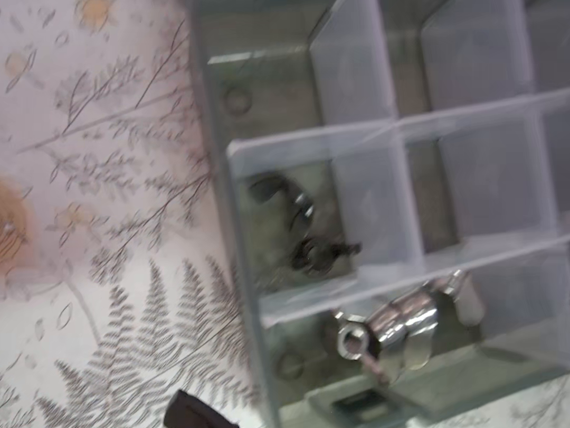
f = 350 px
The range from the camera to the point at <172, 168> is 188 millimeters.
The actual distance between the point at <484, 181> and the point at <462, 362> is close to 98 millimeters.
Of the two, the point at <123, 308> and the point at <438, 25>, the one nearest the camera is the point at <123, 308>.
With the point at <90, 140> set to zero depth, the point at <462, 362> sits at 47 millimeters.
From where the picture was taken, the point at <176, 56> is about 197 millimeters away.
